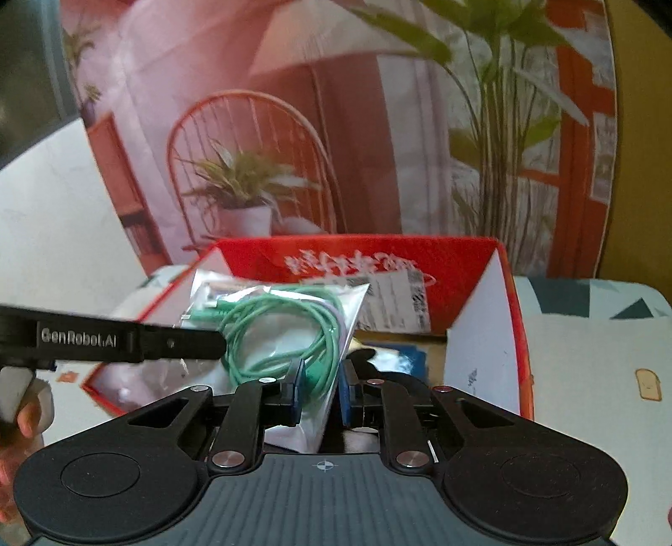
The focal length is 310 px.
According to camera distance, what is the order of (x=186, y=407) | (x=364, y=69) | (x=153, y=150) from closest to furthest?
(x=186, y=407) < (x=364, y=69) < (x=153, y=150)

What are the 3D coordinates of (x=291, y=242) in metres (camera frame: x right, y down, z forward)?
(-0.033, -0.052, 0.318)

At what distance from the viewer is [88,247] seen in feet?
3.189

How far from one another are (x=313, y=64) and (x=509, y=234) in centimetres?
44.0

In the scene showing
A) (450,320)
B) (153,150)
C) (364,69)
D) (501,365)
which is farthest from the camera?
(153,150)

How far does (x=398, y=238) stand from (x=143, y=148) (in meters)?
0.732

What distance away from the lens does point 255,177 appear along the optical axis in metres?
0.602

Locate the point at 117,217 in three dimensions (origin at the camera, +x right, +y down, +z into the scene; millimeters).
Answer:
(-692, -258, 871)

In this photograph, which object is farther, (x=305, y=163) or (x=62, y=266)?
(x=62, y=266)

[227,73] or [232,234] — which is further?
[232,234]

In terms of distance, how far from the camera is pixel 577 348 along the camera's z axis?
0.883 feet

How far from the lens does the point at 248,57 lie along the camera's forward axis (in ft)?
1.424

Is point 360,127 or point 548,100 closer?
point 548,100

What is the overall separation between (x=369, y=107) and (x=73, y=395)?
2.198ft

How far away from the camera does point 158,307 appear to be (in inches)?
10.93

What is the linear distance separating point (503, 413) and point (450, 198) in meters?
0.496

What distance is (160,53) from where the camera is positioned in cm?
46.3

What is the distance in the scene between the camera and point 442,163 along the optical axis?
0.458 metres

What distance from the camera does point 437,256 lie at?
269 millimetres

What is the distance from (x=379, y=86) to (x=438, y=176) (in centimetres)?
17.7

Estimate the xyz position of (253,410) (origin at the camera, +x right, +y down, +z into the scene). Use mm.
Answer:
(-18, 30, 77)

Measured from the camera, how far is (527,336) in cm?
30.6

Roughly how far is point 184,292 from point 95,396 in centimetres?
14.9
